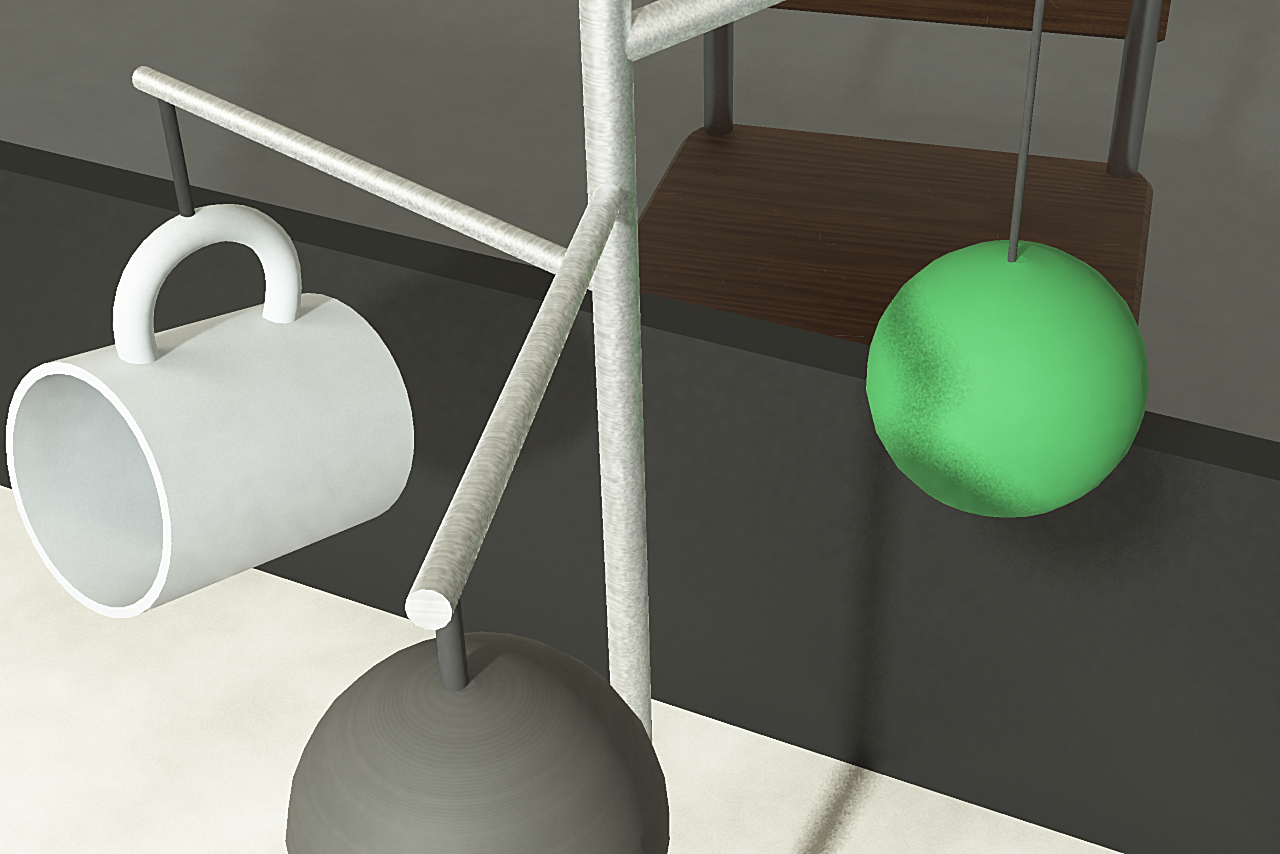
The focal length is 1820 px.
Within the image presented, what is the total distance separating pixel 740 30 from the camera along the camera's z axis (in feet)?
10.062

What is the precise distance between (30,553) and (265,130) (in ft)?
1.485

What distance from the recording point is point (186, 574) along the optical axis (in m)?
0.469

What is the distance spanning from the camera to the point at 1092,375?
16.08 inches

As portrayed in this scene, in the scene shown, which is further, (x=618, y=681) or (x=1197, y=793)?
(x=1197, y=793)

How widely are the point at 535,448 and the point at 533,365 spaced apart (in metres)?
0.400

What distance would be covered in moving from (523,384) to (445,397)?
1.363ft

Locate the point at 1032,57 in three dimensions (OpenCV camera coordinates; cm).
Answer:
(8.4, -7.9, 38.9)

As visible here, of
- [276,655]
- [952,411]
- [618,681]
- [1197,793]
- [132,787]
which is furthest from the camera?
[276,655]

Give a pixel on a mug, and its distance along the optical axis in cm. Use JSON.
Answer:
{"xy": [212, 427], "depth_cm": 46.6}

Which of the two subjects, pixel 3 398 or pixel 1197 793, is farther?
pixel 3 398

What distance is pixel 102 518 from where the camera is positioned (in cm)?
51.2

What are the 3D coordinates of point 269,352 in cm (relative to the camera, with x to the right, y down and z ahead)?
(-10.0, -2.0, 49.1)

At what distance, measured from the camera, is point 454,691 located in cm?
24.8

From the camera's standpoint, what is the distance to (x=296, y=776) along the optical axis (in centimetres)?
25.8

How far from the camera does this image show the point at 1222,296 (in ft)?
7.703

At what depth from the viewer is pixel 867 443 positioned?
2.013 feet

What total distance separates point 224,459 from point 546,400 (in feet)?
0.710
